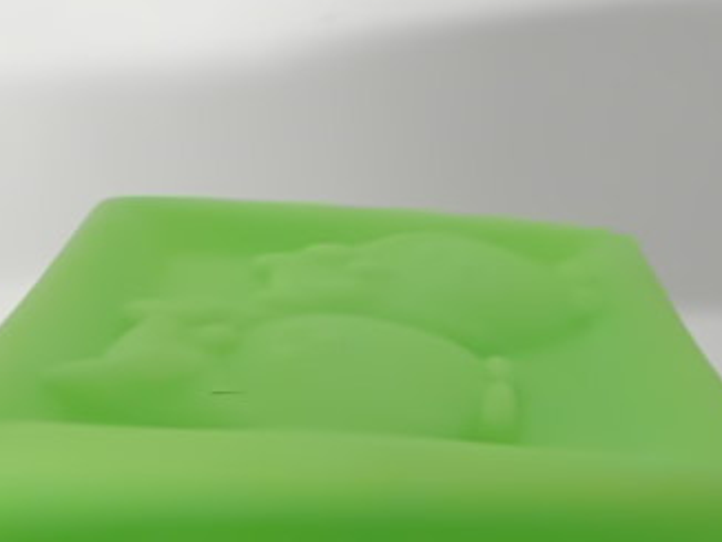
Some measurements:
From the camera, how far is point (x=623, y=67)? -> roughly 8.2 inches
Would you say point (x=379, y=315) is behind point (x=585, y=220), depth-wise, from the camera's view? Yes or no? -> no
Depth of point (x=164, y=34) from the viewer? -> roughly 8.2 inches
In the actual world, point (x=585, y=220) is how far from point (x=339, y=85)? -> roughly 2.1 inches
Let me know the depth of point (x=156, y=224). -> roughly 3.9 inches
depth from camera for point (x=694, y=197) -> roughly 8.5 inches
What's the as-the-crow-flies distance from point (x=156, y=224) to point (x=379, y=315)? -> roughly 0.9 inches
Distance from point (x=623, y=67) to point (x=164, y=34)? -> roughly 3.4 inches
